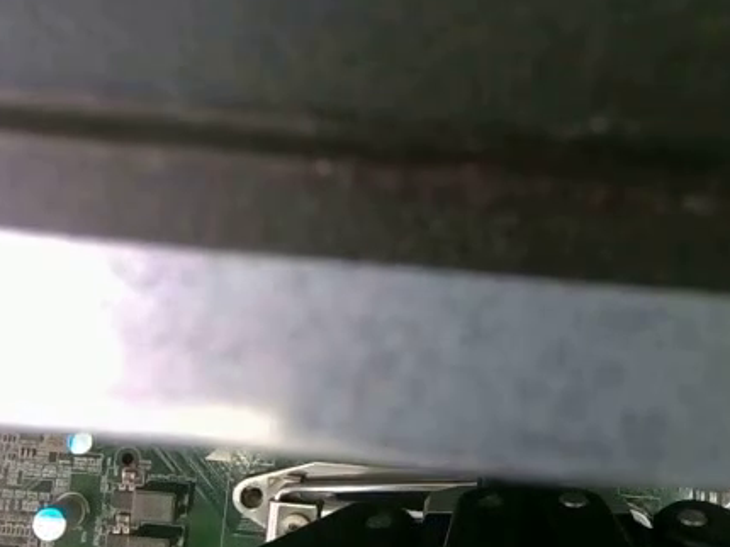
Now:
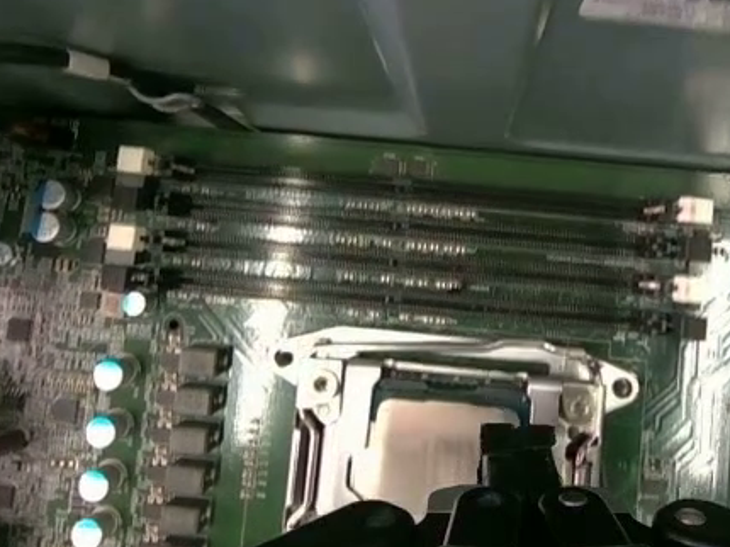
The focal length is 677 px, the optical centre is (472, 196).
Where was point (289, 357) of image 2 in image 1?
[258, 495]
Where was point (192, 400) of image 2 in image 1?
out of view
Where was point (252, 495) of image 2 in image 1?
out of view
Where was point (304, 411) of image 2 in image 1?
out of view
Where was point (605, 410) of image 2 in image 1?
out of view
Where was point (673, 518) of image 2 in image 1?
on the gripper
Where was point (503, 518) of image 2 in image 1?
on the gripper
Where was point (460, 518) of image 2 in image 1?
on the gripper
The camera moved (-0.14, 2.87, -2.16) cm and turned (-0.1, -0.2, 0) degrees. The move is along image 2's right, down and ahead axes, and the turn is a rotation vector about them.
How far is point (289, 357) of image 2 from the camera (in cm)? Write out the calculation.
Same point in image 1: (258, 495)
Lens distortion: small
Without the rotation = (258, 495) rotated by (0.1, 0.2, 0) degrees = (261, 493)
Disparity in y = 493 - 357 = 136 px
Pixels from centre = 493 - 196 = 297 px
Depth = (focal length × move down - pixels from centre × move ahead) / disparity = (677 × 2.87 - 297 × (-2.16)) / 136 = (1942.99 - (-641.52)) / 136 = 2584.51 / 136 = 19.0 cm
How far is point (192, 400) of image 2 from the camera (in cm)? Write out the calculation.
Same point in image 1: out of view, so can't triangulate
Depth ≈ 17.9 cm
